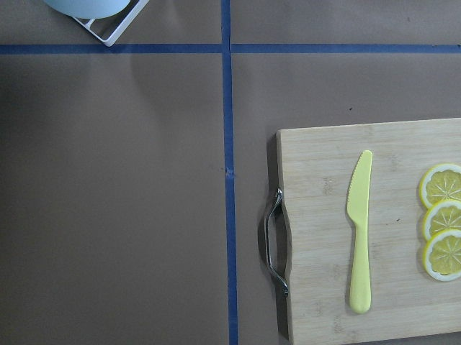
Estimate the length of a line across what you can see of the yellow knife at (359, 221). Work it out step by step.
Real size ≈ 17.1 cm
Endpoints: (358, 313), (360, 156)
Size in the image = √((360 - 358)² + (313 - 156)²) = 157 px
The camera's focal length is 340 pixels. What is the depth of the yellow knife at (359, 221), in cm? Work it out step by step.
Distance from the camera = focal length · real size / size in the image = 340 · 17.1 / 157 = 37.0 cm
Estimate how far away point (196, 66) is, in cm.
36.0
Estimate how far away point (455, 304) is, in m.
0.374
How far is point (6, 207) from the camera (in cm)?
34.8
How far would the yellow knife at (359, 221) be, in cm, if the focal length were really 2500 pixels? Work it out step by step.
Distance from the camera = focal length · real size / size in the image = 2500 · 17.1 / 157 = 272.3 cm
